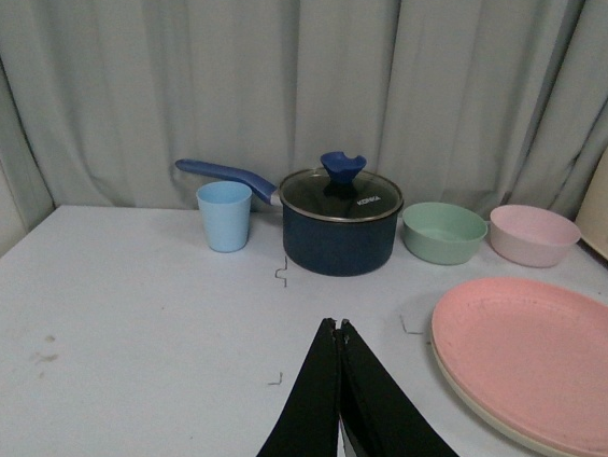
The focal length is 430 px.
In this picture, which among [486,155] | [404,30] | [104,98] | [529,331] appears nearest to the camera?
[529,331]

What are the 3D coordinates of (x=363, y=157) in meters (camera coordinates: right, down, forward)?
(0.080, -0.096, 0.587)

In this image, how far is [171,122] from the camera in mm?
632

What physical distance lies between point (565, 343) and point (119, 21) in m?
0.654

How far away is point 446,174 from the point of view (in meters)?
0.661

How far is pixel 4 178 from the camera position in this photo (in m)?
0.599

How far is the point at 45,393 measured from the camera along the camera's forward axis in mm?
395

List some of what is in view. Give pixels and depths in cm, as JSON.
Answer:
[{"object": "pink plate", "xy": [541, 360], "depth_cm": 44.6}]

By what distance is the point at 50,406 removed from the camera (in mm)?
383

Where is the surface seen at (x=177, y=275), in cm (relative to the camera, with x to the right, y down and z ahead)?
(-17.0, 6.2, 56.7)

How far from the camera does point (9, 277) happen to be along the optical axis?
55.1 cm

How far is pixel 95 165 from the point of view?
0.673 m

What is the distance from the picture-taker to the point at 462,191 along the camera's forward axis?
2.279 feet

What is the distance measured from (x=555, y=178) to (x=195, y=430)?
61.9cm

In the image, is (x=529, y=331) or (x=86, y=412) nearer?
(x=86, y=412)

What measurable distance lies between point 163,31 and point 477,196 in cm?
52.9

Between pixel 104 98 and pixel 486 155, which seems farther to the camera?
pixel 486 155

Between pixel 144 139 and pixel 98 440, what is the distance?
42.5cm
